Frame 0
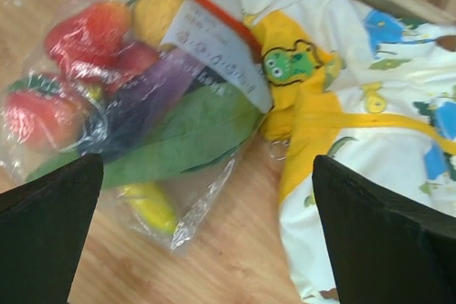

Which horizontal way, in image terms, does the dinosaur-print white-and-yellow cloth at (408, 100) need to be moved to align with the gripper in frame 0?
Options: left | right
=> left
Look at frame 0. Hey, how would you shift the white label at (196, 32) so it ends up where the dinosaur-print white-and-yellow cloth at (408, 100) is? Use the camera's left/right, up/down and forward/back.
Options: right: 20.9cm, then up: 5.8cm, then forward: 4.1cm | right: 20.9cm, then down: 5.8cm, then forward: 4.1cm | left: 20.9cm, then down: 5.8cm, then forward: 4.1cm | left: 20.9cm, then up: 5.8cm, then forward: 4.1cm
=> right: 20.9cm, then down: 5.8cm, then forward: 4.1cm
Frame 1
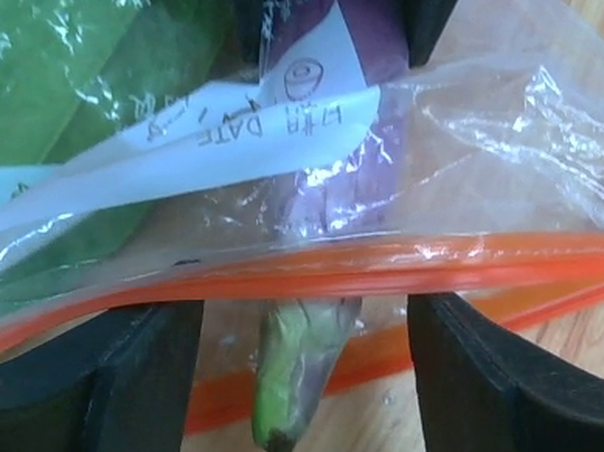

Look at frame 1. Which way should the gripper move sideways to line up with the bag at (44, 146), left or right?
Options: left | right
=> left
